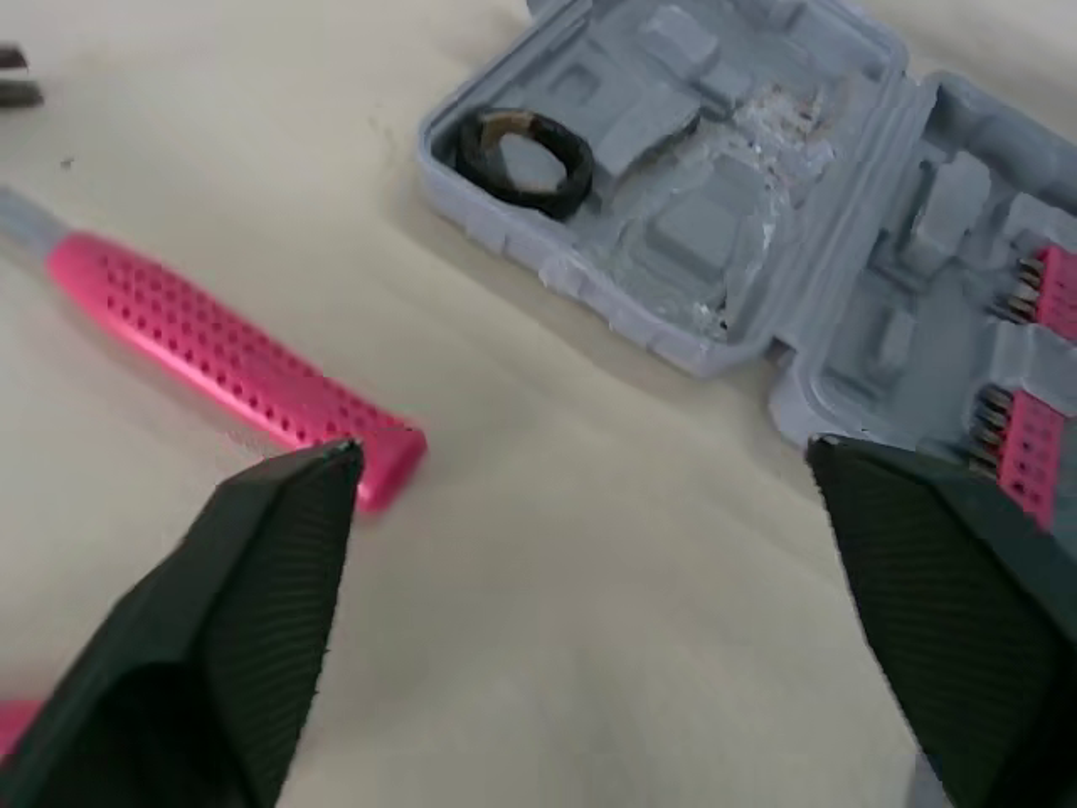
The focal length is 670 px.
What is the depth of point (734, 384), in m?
0.198
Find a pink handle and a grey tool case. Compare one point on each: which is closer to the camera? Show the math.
Pink handle: pixel (128, 293), depth ≈ 15.8 cm
Grey tool case: pixel (810, 202), depth ≈ 22.6 cm
Comparison: 15.8 < 22.6
Closer: pink handle
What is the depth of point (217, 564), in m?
0.063
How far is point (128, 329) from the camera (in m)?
0.157
